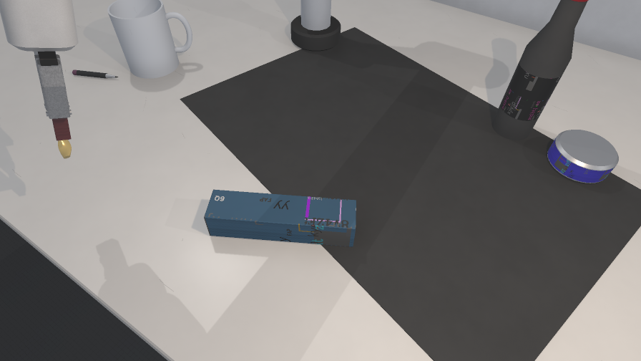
what is distance of the pen @ <92, 74> to the camera
In centimetres, please.
71.6
Report the depth value at the mug @ <147, 36>. In centimetres, please.
66.9
what is distance of the box @ <281, 218> to the camera
In centimetres, please.
47.2
Please identify which of the can @ <582, 156> and the point at <109, 38> is nearest the camera.
can @ <582, 156>
What distance separates the point at <166, 205> from the box @ <281, 218> in centimetres?
17.1
